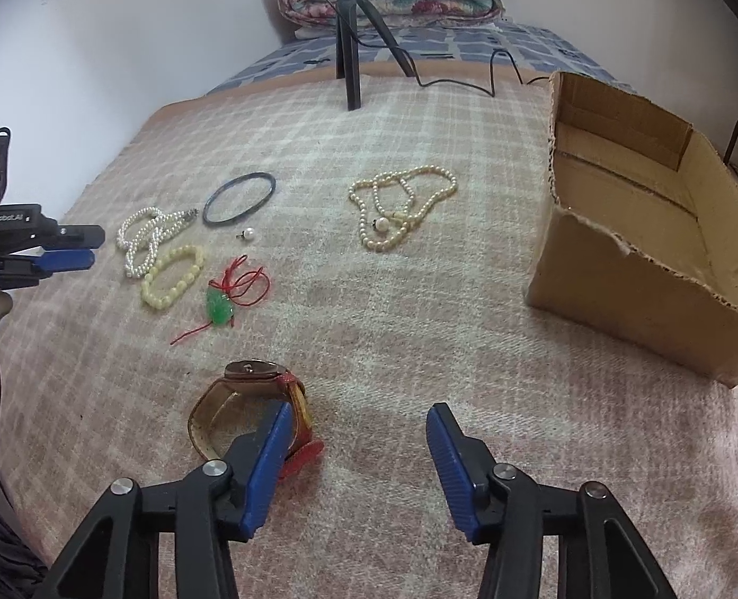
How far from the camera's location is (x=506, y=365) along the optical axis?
143 millimetres

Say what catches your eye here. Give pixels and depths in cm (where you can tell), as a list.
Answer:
- watch [252,409]: 14.8 cm
- box [670,250]

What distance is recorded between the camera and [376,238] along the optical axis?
0.651ft

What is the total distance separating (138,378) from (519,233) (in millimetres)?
259

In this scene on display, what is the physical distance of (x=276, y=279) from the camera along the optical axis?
0.193 metres

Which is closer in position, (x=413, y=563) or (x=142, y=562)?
(x=142, y=562)

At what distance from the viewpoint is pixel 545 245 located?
0.409 feet

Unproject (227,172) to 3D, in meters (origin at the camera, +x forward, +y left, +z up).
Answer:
(0.287, 0.139, 0.129)

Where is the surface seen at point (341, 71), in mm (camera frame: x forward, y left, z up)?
(405, 36, 347)

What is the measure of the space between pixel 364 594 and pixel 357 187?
0.249m

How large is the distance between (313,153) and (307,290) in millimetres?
159

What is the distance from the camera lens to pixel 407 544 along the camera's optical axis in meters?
0.104

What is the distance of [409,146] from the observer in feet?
0.852

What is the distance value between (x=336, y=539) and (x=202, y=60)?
0.971 m

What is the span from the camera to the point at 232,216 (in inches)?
9.43

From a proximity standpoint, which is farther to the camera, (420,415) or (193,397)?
(193,397)

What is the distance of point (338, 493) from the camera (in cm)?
12.1

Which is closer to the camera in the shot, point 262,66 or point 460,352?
point 460,352
